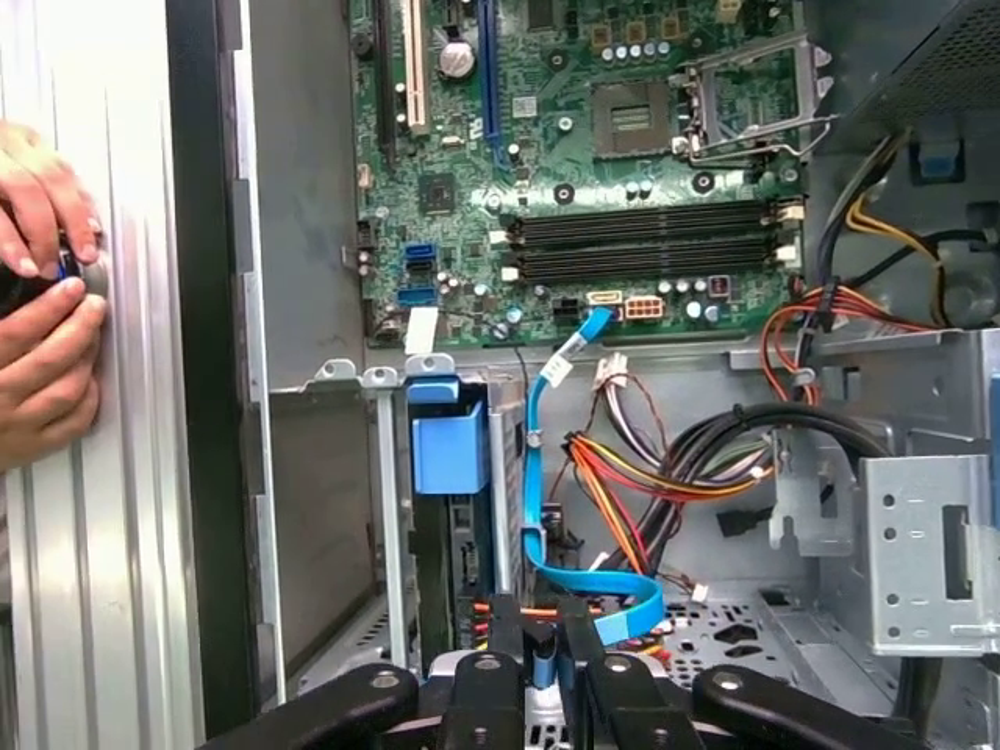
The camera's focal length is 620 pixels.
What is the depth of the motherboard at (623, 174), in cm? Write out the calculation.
True span ~ 24.1 cm
Edge pixels: (358, 174), (802, 174)
Span in pixels = 802 - 358 = 444 px
Depth = focal length * true span / span in pixels = 620 * 24.1 / 444 = 33.7 cm
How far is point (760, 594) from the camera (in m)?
0.337
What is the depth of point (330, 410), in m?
0.318
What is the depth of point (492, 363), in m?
0.356
